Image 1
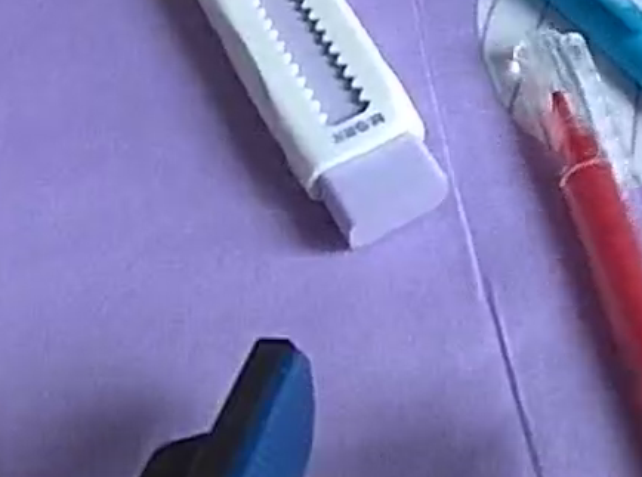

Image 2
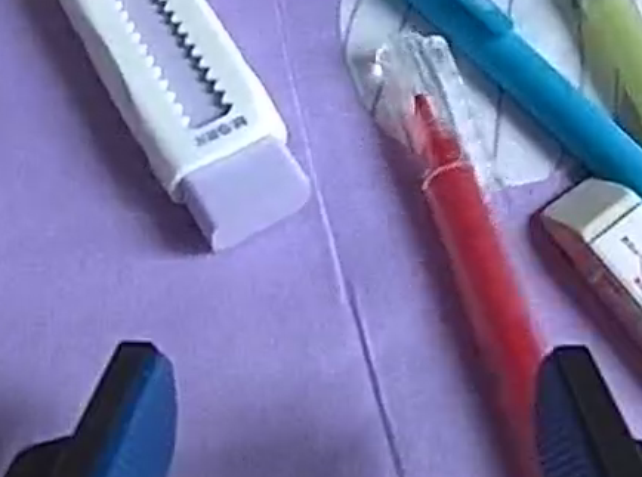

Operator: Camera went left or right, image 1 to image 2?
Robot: Right.
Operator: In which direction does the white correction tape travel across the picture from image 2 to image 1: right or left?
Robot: Right.
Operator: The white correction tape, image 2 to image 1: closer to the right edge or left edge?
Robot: Right edge.
